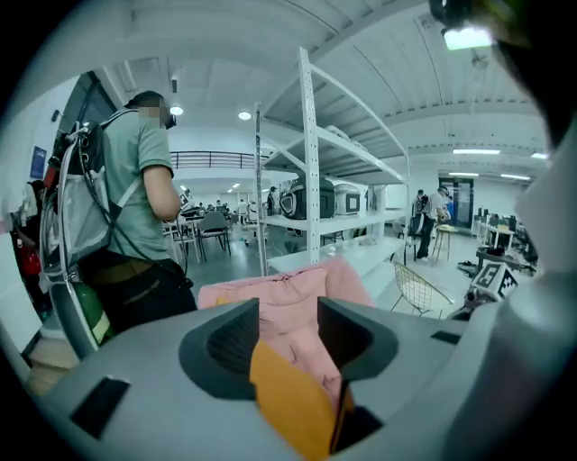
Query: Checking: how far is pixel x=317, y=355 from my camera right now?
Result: 440 millimeters
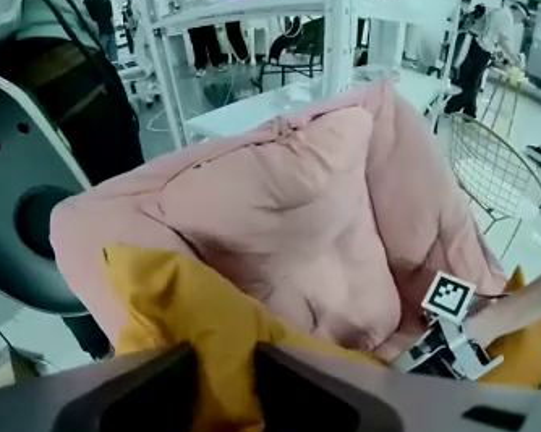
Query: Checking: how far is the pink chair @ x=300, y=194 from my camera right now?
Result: 344 millimeters
